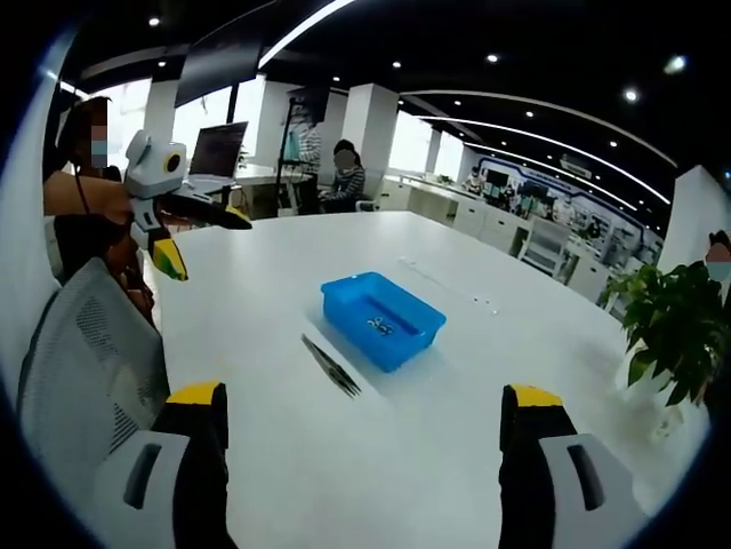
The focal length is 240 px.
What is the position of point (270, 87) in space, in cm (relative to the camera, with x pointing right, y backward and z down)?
(-173.6, -304.0, -343.8)

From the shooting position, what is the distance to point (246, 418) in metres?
0.202

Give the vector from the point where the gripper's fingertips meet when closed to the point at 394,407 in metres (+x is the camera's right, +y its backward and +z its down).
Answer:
(0.028, -0.129, 0.089)

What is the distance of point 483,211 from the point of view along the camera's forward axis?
238.6 centimetres

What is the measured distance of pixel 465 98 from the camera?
3211 millimetres

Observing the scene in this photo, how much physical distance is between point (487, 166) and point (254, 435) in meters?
6.995

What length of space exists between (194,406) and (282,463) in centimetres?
16.3

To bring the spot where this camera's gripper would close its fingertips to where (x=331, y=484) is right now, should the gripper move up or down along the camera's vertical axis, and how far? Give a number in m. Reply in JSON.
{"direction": "down", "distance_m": 0.127}

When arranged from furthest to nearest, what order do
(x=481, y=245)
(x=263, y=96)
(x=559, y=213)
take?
(x=559, y=213)
(x=263, y=96)
(x=481, y=245)

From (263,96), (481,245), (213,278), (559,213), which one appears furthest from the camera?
(559,213)

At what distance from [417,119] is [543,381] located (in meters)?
6.057

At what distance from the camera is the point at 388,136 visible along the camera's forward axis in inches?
157.31

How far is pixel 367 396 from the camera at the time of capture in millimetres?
265

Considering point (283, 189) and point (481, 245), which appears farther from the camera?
point (283, 189)

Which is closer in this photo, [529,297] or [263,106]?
[529,297]

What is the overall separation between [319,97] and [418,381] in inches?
79.11

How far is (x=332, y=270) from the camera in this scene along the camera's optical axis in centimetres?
53.1

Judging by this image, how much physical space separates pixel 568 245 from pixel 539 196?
301.7cm

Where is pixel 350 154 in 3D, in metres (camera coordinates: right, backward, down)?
(-0.159, -2.057, -1.171)

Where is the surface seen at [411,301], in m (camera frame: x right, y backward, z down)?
(0.073, -0.388, 0.036)

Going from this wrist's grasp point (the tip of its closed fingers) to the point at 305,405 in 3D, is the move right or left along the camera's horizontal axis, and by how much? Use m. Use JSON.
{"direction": "left", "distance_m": 0.073}

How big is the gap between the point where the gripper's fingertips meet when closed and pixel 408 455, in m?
0.147

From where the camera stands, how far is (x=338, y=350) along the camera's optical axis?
0.326 m

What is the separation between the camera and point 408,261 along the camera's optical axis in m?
0.650

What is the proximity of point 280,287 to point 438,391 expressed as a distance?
12.85 inches

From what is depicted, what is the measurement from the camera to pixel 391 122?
151.91 inches

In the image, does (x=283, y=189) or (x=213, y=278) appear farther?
(x=283, y=189)
